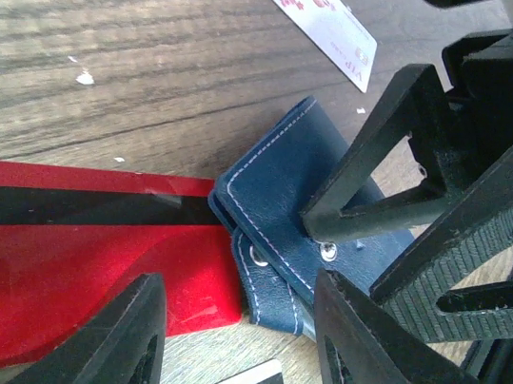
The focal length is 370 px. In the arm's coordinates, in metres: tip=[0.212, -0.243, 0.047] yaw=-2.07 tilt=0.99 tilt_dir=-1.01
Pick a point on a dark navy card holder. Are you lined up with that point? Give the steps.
Dark navy card holder: pixel (296, 185)
Going straight down, the gripper lands at: (172, 298)
Error right in the image ≈ 0.045 m
Error up in the image ≈ 0.044 m
Image right, in the arm's axes = (cos(yaw), sin(yaw)) = (cos(-2.07), sin(-2.07)) = (-0.479, -0.878)
Image up, in the arm's axes = (-sin(yaw), cos(yaw)) = (0.878, -0.479)
Move = error right × image right + error up × image up = 0.045 × (-0.479, -0.878) + 0.044 × (0.878, -0.479) = (0.017, -0.061) m
Goal = tip + move = (0.212, -0.243) + (0.017, -0.061) = (0.229, -0.304) m
Length of the move = √(0.017² + (-0.061)²) = 0.063 m
Lined up (within 0.02 m)? 0.063 ≥ 0.02, so no
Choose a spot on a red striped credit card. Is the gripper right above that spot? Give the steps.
Red striped credit card: pixel (92, 260)
Going straight down, the gripper lands at: (172, 298)
Error right in the image ≈ -0.027 m
Error up in the image ≈ 0.010 m
Image right, in the arm's axes = (cos(yaw), sin(yaw)) = (cos(-2.07), sin(-2.07)) = (-0.479, -0.878)
Image up, in the arm's axes = (-sin(yaw), cos(yaw)) = (0.878, -0.479)
Move = error right × image right + error up × image up = -0.027 × (-0.479, -0.878) + 0.010 × (0.878, -0.479) = (0.022, 0.019) m
Goal = tip + move = (0.212, -0.243) + (0.022, 0.019) = (0.234, -0.224) m
Length of the move = √(0.022² + 0.019²) = 0.029 m
Lined up (within 0.02 m)? 0.029 ≥ 0.02, so no
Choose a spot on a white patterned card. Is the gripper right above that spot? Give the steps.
White patterned card: pixel (325, 13)
Going straight down, the gripper lands at: (172, 298)
Error right in the image ≈ 0.091 m
Error up in the image ≈ 0.167 m
Image right, in the arm's axes = (cos(yaw), sin(yaw)) = (cos(-2.07), sin(-2.07)) = (-0.479, -0.878)
Image up, in the arm's axes = (-sin(yaw), cos(yaw)) = (0.878, -0.479)
Move = error right × image right + error up × image up = 0.091 × (-0.479, -0.878) + 0.167 × (0.878, -0.479) = (0.103, -0.160) m
Goal = tip + move = (0.212, -0.243) + (0.103, -0.160) = (0.315, -0.403) m
Length of the move = √(0.103² + (-0.160)²) = 0.190 m
Lined up (within 0.02 m)? 0.190 ≥ 0.02, so no
